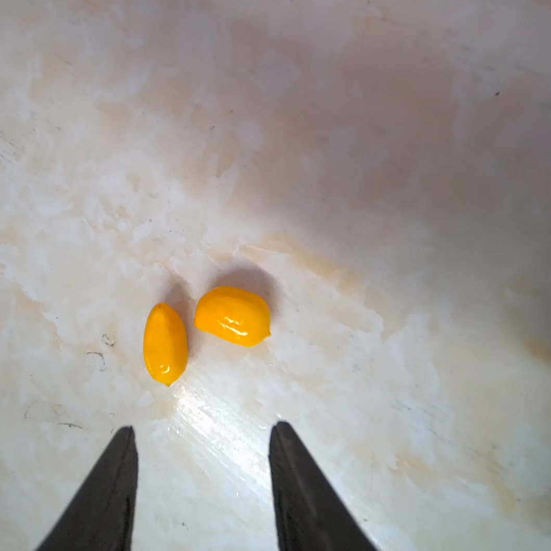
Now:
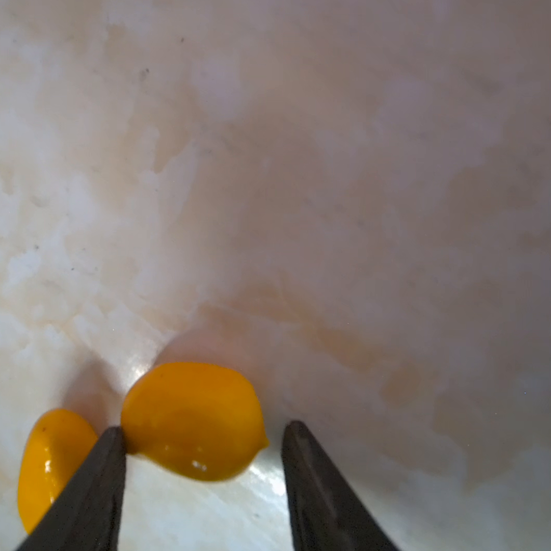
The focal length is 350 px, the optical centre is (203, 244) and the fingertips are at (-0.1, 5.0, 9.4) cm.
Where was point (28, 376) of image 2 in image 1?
[142, 293]
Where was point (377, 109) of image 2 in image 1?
[328, 142]
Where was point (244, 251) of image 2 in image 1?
[264, 216]
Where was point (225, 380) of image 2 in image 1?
[250, 294]
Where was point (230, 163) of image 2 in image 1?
[256, 171]
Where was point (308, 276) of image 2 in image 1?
[297, 228]
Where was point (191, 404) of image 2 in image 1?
[234, 305]
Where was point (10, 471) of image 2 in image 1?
[128, 352]
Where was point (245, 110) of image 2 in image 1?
[264, 145]
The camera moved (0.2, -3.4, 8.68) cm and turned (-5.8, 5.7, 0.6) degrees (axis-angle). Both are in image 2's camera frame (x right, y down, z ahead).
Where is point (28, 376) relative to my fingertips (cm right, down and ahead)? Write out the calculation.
In image 1: (142, 293)
Lens distortion: small
With the camera's turn undone = (142, 293) rotated by (5.8, -5.7, -0.6) degrees = (106, 259)
Shift in y = 259 - 376 = -117 px
Pixels from centre = 259 - 244 = 15 px
Depth = (focal length × move down - pixels from centre × move ahead) / shift = (350 × (-3.4) - 15 × 8.68) / (-117) = (-1190 - 130.2) / (-117) = -1320.2 / (-117) = 11.3 cm
Right of the camera ≈ -5.6 cm
Down from the camera ≈ 4.0 cm
Offset = (right, down, depth) - fingertips = (-5.6, 4.0, 11.3) - (-0.1, 5.0, 9.4) = (-5.5, -1.0, 1.9) cm
If I closed now, would that point be between the fingertips? no
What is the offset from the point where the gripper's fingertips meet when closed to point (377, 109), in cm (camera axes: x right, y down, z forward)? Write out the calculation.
In image 1: (328, 142)
Lens distortion: small
With the camera's turn undone = (328, 142) rotated by (5.8, -5.7, -0.6) degrees = (292, 105)
Shift in x = 292 - 377 = -85 px
Pixels from centre = 292 - 203 = 89 px
Depth = (focal length × move right - pixels from centre × move ahead) / shift = (350 × 0.2 - 89 × 8.68) / (-85) = (70 - 772.52) / (-85) = -702.52 / (-85) = 8.3 cm
Right of the camera ≈ 4.1 cm
Down from the camera ≈ -3.0 cm
Offset = (right, down, depth) - fingertips = (4.1, -3.0, 8.3) - (-0.1, 5.0, 9.4) = (4.2, -8.0, -1.1) cm
If I closed now, would that point be between the fingertips? no
